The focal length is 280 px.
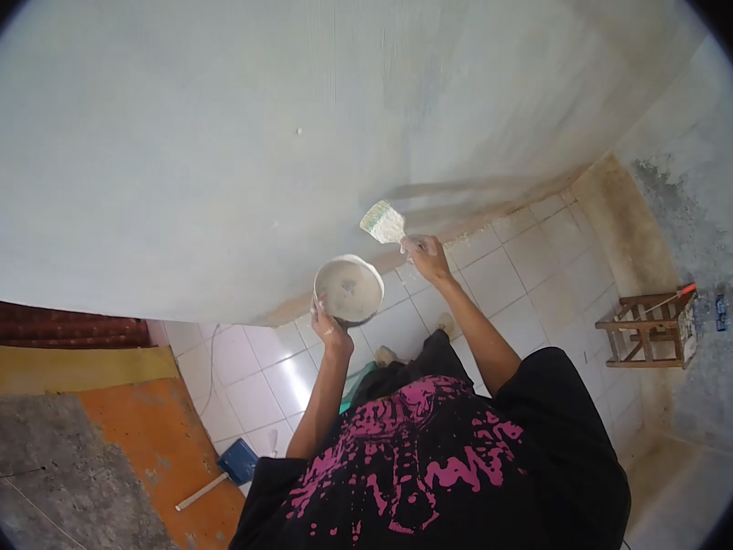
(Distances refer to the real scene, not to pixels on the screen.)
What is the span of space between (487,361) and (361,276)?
334 millimetres

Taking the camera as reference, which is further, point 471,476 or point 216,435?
point 216,435

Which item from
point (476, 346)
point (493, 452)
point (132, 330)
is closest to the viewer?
point (493, 452)

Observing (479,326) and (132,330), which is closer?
(479,326)

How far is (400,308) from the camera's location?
4.593 feet

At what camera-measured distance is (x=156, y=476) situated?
731mm

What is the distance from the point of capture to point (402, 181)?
0.568m

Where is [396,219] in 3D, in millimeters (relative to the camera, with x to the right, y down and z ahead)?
(59, -111, 551)

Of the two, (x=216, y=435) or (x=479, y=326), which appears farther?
(x=216, y=435)

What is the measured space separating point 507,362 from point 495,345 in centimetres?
3.6

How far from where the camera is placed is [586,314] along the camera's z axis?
124.5cm

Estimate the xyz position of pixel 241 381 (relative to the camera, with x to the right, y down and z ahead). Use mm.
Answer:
(-684, 580, 1362)

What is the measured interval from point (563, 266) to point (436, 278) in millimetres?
1235

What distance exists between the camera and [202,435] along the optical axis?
122.4 cm

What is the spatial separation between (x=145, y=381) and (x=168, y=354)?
28.3 centimetres

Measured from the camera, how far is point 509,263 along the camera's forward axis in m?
1.349

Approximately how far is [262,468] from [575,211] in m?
1.902

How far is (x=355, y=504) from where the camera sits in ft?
0.625

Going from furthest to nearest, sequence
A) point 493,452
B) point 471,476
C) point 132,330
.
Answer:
1. point 132,330
2. point 493,452
3. point 471,476

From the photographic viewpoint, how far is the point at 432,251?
1.695 feet

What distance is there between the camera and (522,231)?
137.3 cm

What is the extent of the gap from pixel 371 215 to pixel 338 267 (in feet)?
0.484

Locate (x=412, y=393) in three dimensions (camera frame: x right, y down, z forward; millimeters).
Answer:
(70, 177, 395)
